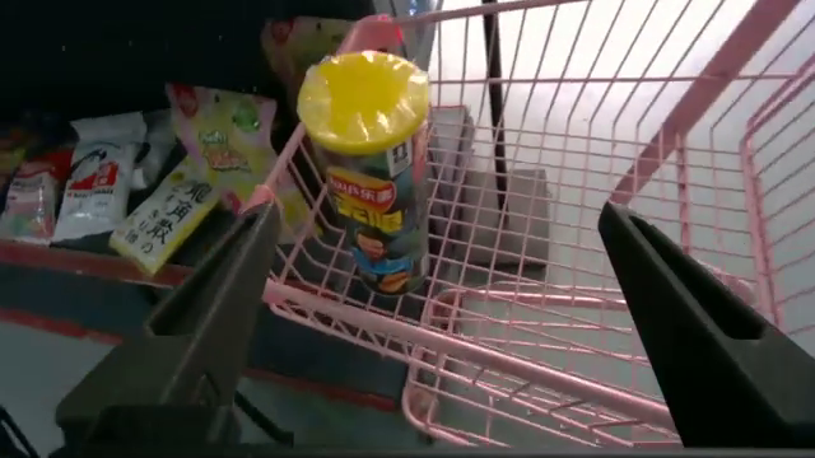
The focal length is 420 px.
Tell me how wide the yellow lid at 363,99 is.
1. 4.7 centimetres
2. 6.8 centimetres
2
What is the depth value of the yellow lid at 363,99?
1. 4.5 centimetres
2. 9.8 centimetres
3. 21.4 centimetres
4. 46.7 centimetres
3
